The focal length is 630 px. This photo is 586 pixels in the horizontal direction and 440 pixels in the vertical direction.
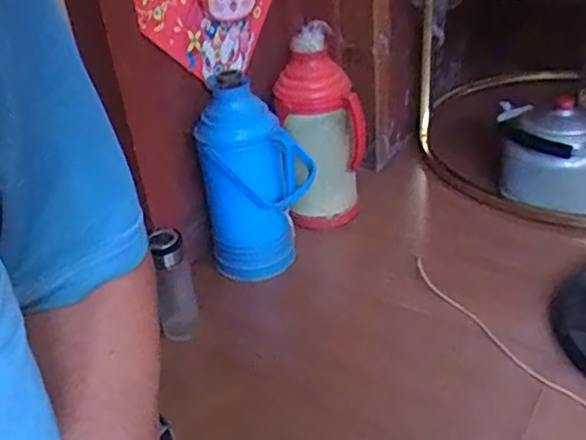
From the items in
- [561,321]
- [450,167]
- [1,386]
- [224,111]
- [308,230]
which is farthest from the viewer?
[450,167]

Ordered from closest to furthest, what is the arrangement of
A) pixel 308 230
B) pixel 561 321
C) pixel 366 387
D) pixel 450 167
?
pixel 366 387, pixel 561 321, pixel 308 230, pixel 450 167

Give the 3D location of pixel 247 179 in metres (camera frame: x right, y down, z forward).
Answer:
(-0.075, -0.067, 1.039)

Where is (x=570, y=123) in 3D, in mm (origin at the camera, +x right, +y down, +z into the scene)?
(540, -187, 1224)

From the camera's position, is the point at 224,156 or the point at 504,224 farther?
the point at 504,224

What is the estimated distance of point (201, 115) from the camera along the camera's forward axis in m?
1.03

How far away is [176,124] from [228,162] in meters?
0.10

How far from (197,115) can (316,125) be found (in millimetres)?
224

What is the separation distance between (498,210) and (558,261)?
159 mm

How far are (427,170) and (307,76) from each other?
471mm

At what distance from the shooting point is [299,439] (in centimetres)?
93.9

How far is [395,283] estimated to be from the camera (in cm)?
115.5

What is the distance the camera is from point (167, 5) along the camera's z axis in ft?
3.16

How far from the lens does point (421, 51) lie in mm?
1232

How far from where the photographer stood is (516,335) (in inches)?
40.88

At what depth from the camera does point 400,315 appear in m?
1.10

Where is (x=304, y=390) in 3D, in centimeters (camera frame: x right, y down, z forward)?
(1.7, 25.5, 94.0)

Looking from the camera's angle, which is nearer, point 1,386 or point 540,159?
point 1,386

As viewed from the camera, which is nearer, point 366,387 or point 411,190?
point 366,387

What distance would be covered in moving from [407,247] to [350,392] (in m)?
0.37

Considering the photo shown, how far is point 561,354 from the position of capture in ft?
3.19

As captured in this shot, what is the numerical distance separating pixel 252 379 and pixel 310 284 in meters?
0.26

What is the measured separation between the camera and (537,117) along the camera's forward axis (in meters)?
1.34
